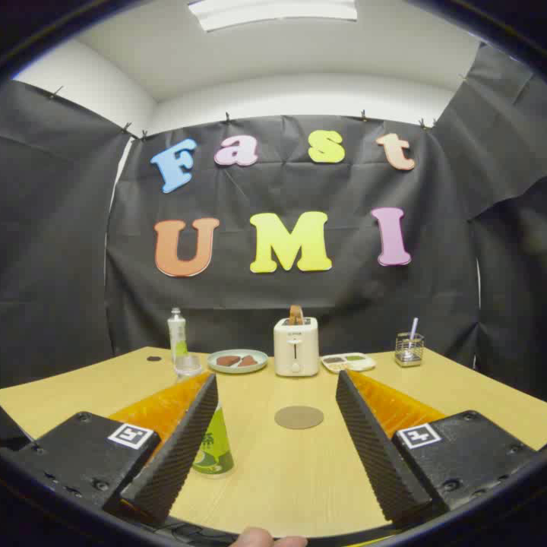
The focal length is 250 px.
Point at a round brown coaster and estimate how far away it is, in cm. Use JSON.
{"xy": [298, 416], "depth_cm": 39.9}
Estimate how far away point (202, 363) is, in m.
0.75
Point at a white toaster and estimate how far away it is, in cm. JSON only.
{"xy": [295, 347], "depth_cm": 62.7}
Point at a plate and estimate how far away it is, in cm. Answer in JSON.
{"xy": [238, 359], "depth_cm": 76.6}
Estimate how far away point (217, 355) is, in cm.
80.2
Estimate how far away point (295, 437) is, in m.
0.33
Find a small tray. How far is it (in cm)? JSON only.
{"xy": [347, 362], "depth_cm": 68.0}
